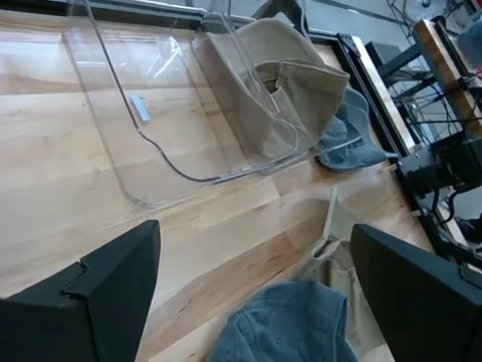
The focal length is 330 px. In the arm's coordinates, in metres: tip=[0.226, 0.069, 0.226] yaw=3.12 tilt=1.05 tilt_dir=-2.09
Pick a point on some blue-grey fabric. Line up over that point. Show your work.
Blue-grey fabric: pixel (287, 326)
Spot straight below the gripper: (72, 315)
Error right in the picture ≈ 0.225 m
Error up in the picture ≈ 0.004 m
Picture right, in the arm's axes = (cos(yaw), sin(yaw)) = (cos(3.12), sin(3.12)) = (-1.000, 0.022)
Picture up, in the arm's axes = (-sin(yaw), cos(yaw)) = (-0.022, -1.000)
Move = error right · picture right + error up · picture up = 0.225 · (-1.000, 0.022) + 0.004 · (-0.022, -1.000) = (-0.225, 0.001) m
Goal = tip + move = (0.226, 0.069) + (-0.225, 0.001) = (0.001, 0.070) m
Length of the move = √((-0.225)² + 0.001²) = 0.225 m
Lined up already (within 0.02 m)? 0.225 ≥ 0.02, so no
